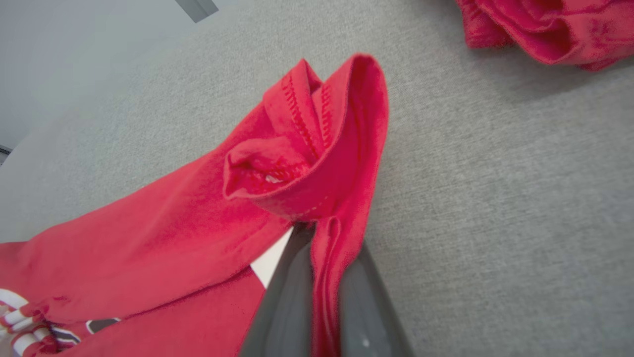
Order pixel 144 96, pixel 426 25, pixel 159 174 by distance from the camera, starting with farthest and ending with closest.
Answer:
pixel 144 96
pixel 159 174
pixel 426 25

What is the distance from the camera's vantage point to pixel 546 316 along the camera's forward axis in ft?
0.298

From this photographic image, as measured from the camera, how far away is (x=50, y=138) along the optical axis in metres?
0.339

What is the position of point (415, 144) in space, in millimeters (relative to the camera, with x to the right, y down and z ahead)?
(53, -18, 132)

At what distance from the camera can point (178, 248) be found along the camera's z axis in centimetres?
14.7

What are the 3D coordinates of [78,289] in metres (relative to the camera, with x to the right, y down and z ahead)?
(-0.167, 0.079, 0.163)

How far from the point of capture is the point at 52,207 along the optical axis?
9.88 inches

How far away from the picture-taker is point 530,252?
99 millimetres

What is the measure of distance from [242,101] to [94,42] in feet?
2.400

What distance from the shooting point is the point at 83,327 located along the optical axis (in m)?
0.155

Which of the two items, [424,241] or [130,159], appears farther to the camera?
[130,159]

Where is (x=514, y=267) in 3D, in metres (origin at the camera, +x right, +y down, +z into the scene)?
(0.082, 0.038, 0.099)

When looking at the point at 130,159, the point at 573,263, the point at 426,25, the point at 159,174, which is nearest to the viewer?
the point at 573,263

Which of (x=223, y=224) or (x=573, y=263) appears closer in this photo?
(x=573, y=263)

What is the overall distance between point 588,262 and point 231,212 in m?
0.163

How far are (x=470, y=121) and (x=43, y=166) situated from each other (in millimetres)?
476

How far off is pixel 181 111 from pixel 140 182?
2.80 inches

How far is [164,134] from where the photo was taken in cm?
21.7

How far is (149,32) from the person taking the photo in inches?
24.10

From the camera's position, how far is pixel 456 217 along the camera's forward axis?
0.113m

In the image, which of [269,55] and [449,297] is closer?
[449,297]

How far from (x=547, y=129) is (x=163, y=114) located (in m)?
0.284
